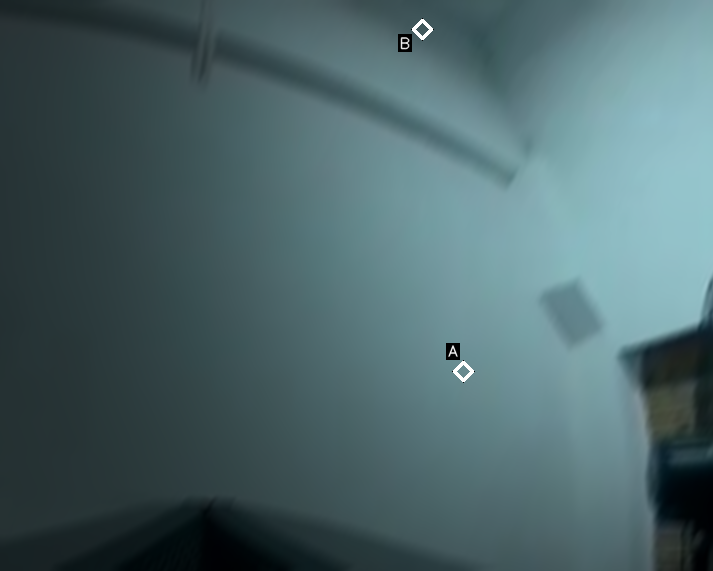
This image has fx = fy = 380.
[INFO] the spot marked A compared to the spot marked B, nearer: spot marked A
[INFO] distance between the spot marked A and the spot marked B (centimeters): 150
